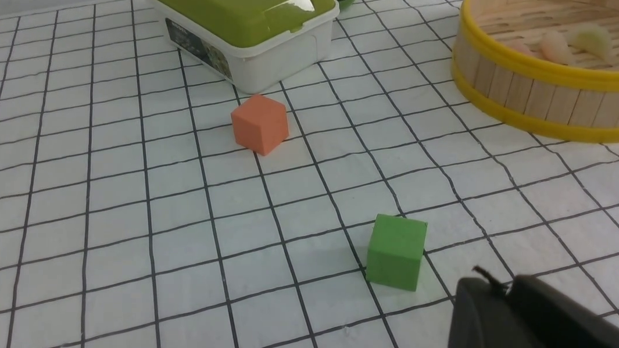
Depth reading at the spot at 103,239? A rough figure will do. That's 403 millimetres.
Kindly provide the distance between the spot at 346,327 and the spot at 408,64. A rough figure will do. About 325 millimetres apart.
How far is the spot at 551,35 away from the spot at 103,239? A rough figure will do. Best guess: 446 millimetres.
